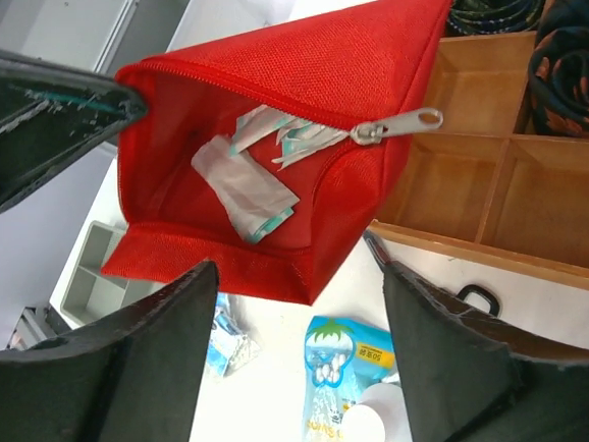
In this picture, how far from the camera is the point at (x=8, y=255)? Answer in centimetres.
I'd estimate 68.3 cm.
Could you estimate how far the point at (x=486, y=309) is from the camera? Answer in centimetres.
Close to 29.8 cm.
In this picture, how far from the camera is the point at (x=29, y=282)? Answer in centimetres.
I'd say 72.1 cm.
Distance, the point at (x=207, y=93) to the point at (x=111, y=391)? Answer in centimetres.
I get 16.0 cm.
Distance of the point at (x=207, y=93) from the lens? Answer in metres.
Depth: 0.198 m.
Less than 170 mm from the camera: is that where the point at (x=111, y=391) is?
Yes
